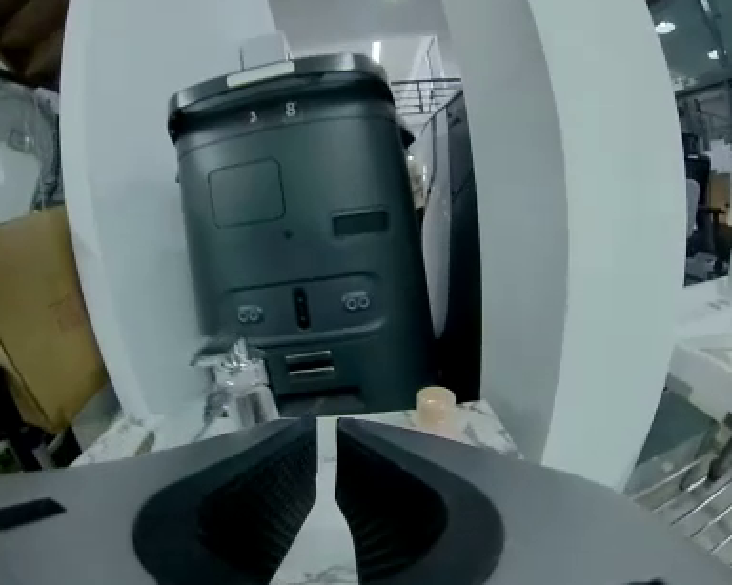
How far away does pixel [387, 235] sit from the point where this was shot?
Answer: Close to 592 millimeters.
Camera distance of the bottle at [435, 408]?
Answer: It's about 230 millimeters away.
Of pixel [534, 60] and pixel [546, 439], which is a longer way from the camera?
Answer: Probably pixel [546, 439].
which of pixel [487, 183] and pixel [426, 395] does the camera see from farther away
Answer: That's pixel [487, 183].
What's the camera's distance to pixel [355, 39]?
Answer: It's 4089 millimeters away.
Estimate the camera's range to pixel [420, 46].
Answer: It's about 4437 millimeters away.
